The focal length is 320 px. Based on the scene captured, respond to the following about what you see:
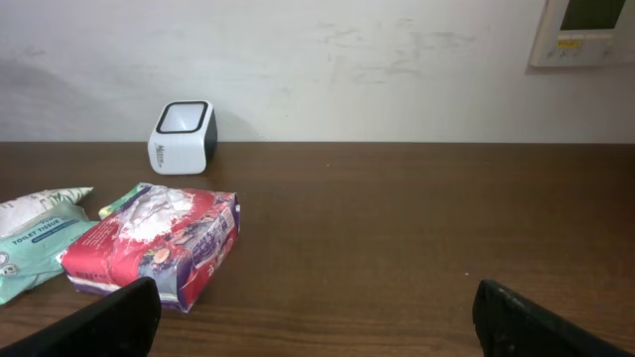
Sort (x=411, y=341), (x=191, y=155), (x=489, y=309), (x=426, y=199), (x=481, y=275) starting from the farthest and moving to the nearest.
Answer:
(x=191, y=155), (x=426, y=199), (x=481, y=275), (x=411, y=341), (x=489, y=309)

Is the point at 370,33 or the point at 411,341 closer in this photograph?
the point at 411,341

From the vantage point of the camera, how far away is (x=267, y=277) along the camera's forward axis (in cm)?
32.9

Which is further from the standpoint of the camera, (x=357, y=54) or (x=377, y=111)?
(x=377, y=111)

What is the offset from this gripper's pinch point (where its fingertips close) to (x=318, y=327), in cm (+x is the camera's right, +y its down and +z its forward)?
(0.4, 9.5, 18.1)

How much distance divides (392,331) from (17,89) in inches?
31.02

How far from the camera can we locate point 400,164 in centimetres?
54.1

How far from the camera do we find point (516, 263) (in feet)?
1.105

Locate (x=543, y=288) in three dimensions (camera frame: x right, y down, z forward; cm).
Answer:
(22.1, 10.7, 30.7)

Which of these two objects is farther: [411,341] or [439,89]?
[439,89]

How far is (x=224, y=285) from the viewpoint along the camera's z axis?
0.321 meters

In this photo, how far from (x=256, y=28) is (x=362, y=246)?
15.88 inches

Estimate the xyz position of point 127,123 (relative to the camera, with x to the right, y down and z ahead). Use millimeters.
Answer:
(-374, -108, 639)

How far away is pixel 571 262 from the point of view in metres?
0.337

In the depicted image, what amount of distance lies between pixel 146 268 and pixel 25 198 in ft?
0.820

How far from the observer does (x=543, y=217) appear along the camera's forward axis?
15.92 inches

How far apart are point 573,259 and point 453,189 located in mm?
163

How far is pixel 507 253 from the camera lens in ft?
1.149

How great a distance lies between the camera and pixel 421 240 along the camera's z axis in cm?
37.3

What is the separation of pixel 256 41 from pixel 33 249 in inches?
16.74

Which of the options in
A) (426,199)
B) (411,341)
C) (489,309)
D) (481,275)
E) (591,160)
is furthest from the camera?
(591,160)

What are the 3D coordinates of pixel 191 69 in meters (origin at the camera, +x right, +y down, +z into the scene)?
(-0.222, -0.195, 0.581)

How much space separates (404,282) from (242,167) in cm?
33.1

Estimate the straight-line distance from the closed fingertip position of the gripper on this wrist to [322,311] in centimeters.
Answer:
21.4

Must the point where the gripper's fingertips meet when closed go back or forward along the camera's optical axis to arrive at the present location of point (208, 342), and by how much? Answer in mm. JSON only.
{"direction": "forward", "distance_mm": 172}

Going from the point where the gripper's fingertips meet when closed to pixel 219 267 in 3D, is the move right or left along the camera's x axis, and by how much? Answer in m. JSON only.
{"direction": "left", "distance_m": 0.101}

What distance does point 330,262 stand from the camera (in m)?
0.345
